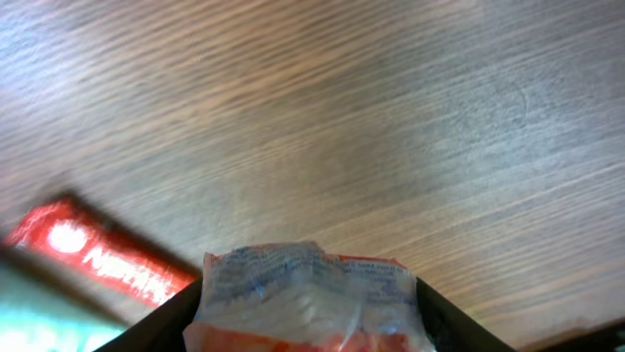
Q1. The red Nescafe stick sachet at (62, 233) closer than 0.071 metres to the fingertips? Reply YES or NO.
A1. NO

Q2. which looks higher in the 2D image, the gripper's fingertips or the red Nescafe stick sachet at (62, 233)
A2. The red Nescafe stick sachet at (62, 233) is higher in the 2D image.

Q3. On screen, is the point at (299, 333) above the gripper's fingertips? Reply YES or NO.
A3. NO.

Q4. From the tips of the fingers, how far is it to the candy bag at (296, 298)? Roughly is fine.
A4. The straight-line distance between the gripper tips and the candy bag at (296, 298) is 3 centimetres.

